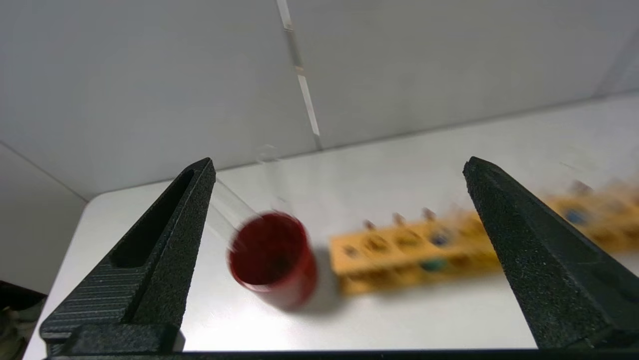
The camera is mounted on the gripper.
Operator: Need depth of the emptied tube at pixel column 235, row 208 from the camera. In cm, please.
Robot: I'd estimate 46.4 centimeters.
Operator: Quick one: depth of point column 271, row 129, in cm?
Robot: Depth: 44.8 centimeters.
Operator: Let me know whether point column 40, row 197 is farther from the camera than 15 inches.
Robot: yes
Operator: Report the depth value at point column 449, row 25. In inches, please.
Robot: It's 13.4 inches away.
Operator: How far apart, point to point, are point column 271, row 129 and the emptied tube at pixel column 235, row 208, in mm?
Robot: Roughly 124 millimeters.
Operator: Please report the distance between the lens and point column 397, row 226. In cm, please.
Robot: Roughly 30.0 centimeters.
